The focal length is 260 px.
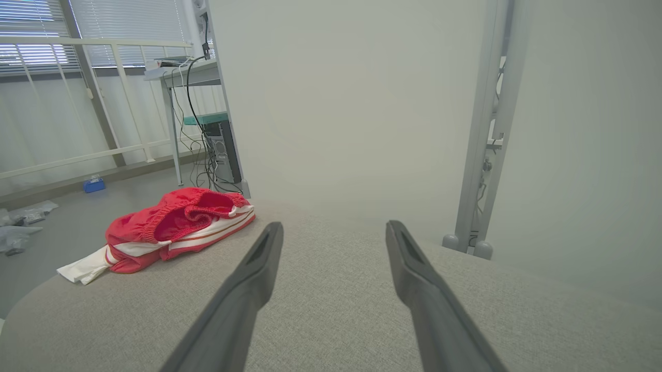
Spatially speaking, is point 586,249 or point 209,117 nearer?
point 586,249

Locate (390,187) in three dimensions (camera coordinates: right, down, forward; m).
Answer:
(0.172, -0.057, 0.732)

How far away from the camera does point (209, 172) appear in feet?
6.83

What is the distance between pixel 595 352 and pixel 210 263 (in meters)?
0.45

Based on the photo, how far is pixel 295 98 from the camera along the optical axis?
2.755ft

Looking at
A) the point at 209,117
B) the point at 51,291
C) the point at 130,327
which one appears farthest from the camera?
the point at 209,117

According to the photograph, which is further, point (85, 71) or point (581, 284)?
point (85, 71)

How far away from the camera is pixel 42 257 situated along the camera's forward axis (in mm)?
1110

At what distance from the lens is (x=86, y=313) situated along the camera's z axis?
31.7cm

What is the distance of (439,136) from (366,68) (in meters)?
0.26

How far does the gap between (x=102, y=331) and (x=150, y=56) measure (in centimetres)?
302.3

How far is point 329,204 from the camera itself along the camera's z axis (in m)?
0.93

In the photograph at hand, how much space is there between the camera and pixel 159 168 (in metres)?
2.59

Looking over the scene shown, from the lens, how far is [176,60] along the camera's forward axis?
153.3cm

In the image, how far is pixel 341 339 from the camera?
24.7 centimetres

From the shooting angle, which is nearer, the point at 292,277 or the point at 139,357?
the point at 139,357

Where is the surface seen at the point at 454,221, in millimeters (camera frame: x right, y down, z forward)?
(318, 36, 652)

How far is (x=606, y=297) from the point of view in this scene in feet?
0.95

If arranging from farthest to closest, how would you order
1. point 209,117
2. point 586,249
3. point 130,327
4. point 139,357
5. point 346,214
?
point 209,117, point 346,214, point 586,249, point 130,327, point 139,357

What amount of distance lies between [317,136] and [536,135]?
1.887 ft

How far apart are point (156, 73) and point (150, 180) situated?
1111 mm

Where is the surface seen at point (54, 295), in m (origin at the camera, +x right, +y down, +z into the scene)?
(-0.408, 0.131, 0.359)

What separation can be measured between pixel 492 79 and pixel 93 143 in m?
3.11
